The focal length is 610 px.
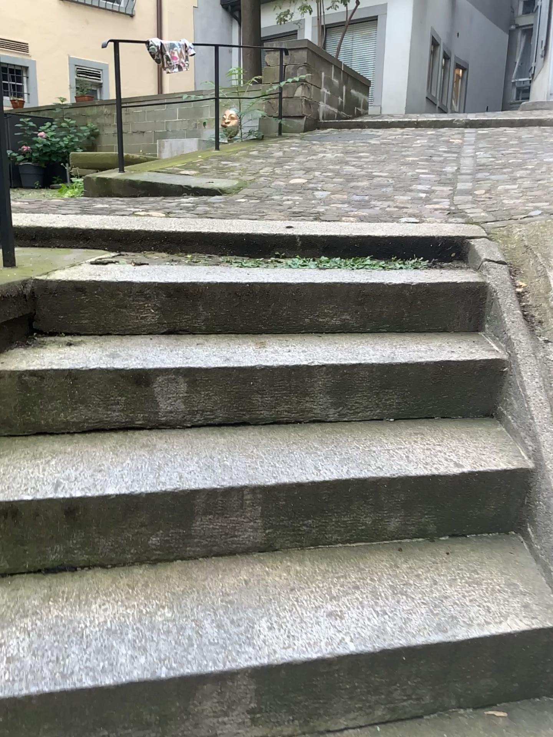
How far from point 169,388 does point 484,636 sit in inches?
36.5

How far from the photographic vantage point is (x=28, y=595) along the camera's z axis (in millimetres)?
1225

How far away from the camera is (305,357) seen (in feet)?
5.62

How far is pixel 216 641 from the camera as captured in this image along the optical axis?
3.69ft

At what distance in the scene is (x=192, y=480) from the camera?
4.49ft

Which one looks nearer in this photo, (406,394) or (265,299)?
(406,394)

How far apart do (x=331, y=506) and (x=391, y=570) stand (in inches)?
7.5

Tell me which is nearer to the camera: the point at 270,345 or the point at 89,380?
the point at 89,380

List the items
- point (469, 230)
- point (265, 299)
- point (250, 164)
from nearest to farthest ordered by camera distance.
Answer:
point (265, 299) → point (469, 230) → point (250, 164)

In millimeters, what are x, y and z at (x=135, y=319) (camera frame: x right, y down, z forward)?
(-426, -124, 1870)

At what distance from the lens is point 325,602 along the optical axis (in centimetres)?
124

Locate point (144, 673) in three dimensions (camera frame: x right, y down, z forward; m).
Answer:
(-0.22, 0.54, 1.05)

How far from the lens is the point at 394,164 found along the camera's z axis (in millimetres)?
4250

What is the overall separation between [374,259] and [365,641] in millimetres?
1480

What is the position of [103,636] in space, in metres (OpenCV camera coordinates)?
(-0.31, 0.51, 1.12)

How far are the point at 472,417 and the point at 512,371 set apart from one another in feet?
0.56

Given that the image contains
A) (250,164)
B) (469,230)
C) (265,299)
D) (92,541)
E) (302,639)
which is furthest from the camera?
(250,164)

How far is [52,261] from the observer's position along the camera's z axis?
2148 millimetres

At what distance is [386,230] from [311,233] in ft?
1.11

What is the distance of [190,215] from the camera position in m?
2.75

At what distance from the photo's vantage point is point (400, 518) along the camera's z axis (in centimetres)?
147

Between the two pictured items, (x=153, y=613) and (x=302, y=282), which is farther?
(x=302, y=282)

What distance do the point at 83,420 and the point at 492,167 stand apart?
11.3 feet
